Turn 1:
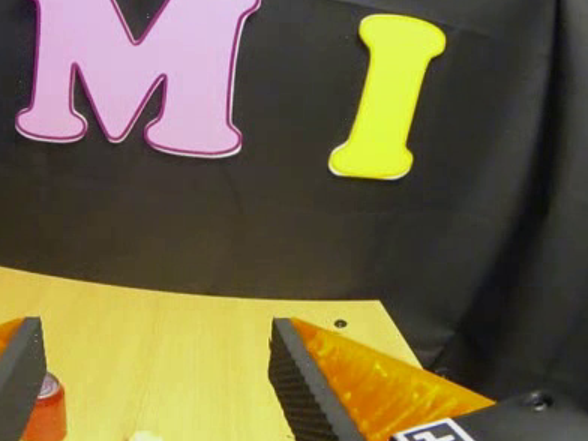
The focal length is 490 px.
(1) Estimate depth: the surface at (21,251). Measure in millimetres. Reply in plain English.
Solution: In this image, the depth of the surface at (21,251) is roughly 543 millimeters.
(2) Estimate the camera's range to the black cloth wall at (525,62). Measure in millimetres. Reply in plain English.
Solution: The camera sees the black cloth wall at (525,62) at a depth of 555 millimeters.
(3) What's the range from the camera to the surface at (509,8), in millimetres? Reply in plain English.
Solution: Relative to the camera, the surface at (509,8) sits at a depth of 508 millimeters.
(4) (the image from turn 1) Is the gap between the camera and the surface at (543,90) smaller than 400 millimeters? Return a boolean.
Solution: False
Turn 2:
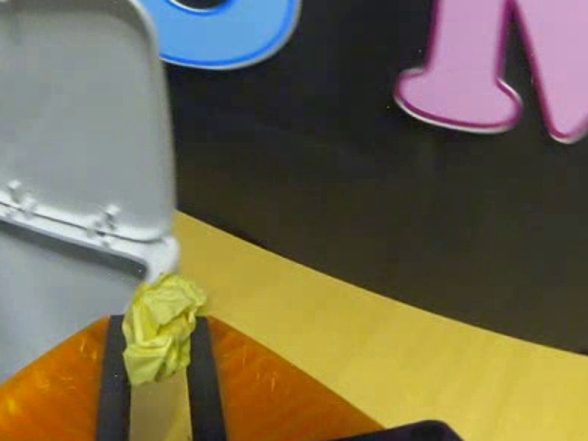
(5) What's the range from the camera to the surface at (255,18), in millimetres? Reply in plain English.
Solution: In camera coordinates, the surface at (255,18) has a depth of 454 millimeters.
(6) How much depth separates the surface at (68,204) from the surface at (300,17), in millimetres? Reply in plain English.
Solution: How much farther the surface at (300,17) is than the surface at (68,204) from the camera: 129 millimeters.
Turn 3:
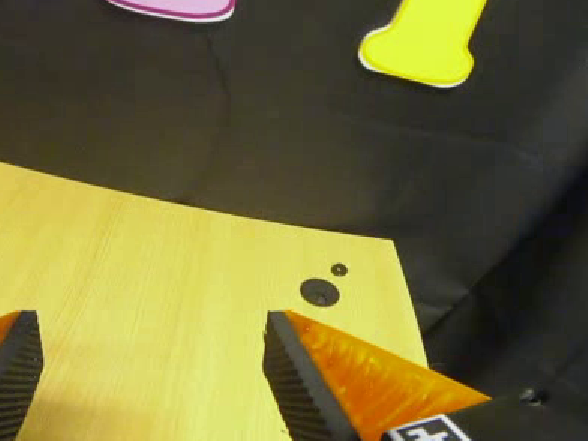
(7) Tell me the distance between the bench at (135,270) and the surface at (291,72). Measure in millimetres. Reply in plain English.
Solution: The direct distance between the bench at (135,270) and the surface at (291,72) works out to 331 millimeters.
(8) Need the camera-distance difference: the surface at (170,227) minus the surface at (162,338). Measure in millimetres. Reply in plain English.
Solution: Depth-wise, the surface at (170,227) exceeds the surface at (162,338) by 150 millimeters.
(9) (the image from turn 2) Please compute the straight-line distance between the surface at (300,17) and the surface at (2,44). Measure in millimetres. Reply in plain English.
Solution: Taking depth into account, the surface at (300,17) and the surface at (2,44) are 305 millimeters apart.
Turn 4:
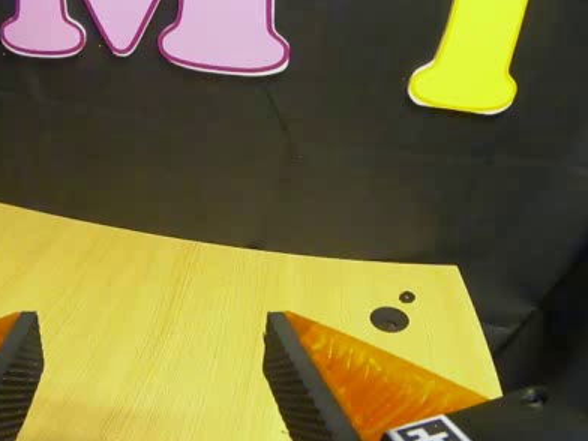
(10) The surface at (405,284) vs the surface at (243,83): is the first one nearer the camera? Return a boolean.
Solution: False
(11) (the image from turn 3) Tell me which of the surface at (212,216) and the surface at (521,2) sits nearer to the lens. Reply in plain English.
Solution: Of the surface at (212,216) and the surface at (521,2), the one in front from the camera's view is the surface at (521,2).
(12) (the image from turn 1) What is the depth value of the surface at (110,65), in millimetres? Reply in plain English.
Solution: In camera coordinates, the surface at (110,65) has a depth of 435 millimeters.
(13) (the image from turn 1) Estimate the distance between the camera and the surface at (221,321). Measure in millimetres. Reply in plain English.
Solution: The distance between the lens and the surface at (221,321) is 592 millimeters.
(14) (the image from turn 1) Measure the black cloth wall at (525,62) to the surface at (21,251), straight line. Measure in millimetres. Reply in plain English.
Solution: The distance from the black cloth wall at (525,62) to the surface at (21,251) is 711 millimeters.
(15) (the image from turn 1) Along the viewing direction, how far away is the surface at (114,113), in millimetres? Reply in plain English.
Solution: Along the camera's viewing axis, the surface at (114,113) is 468 millimeters out.
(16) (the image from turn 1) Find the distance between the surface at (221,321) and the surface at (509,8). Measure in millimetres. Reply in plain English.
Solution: Straight-line distance, the surface at (221,321) to the surface at (509,8): 564 millimeters.
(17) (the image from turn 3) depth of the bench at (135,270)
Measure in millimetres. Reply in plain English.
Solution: The camera is separated from the bench at (135,270) by 579 millimeters.
